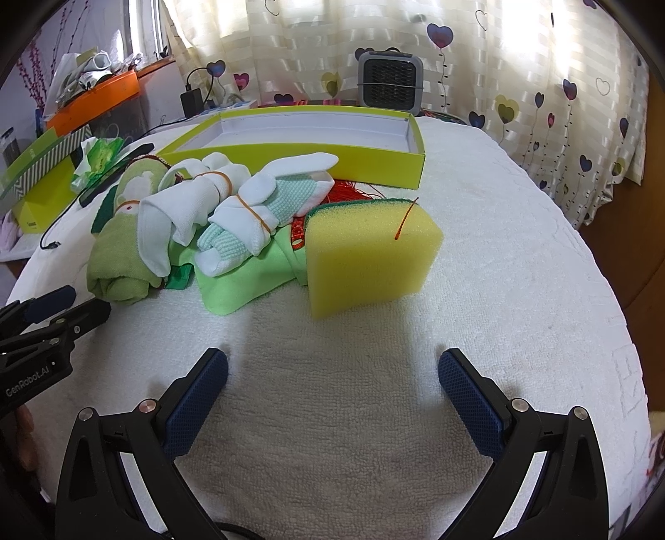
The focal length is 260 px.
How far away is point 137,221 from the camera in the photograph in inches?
4.70

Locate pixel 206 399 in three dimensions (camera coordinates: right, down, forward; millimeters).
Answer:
(-49, 48, 84)

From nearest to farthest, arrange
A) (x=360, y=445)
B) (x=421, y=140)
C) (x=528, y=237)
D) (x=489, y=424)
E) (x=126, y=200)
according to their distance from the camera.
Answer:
(x=489, y=424)
(x=360, y=445)
(x=126, y=200)
(x=528, y=237)
(x=421, y=140)

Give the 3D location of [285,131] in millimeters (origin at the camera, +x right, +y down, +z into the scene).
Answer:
(-59, -193, 294)

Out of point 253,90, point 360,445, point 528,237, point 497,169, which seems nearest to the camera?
point 360,445

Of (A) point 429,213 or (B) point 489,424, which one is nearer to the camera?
(B) point 489,424

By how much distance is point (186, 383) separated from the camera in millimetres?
77

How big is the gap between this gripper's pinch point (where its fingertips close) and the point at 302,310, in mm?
25

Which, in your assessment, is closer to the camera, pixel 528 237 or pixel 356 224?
pixel 356 224

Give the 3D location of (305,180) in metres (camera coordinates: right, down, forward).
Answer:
(-0.015, -0.058, 0.143)

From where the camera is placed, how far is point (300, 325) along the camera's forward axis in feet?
0.412

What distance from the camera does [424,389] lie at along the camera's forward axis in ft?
0.336

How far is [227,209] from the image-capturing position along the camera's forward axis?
0.131m

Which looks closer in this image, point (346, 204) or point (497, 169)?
point (346, 204)

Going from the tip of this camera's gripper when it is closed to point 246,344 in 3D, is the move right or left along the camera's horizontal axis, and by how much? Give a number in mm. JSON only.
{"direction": "left", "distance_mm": 43}

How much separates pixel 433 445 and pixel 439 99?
67.2 cm

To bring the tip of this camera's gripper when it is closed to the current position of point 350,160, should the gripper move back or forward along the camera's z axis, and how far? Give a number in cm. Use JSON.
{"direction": "forward", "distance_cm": 6.0}

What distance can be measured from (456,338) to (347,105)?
53.3 centimetres

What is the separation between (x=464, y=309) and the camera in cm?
12.9

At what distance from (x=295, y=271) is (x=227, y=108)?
515 millimetres

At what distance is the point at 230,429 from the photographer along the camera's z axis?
91 mm

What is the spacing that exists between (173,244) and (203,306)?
41 millimetres

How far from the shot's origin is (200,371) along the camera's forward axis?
8.5 centimetres

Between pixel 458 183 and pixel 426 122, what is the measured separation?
22.0 cm

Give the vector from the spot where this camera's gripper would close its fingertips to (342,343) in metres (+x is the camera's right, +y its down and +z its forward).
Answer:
(0.005, -0.006, -0.010)

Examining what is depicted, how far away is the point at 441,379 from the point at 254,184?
0.139 m

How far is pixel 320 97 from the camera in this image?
496 millimetres
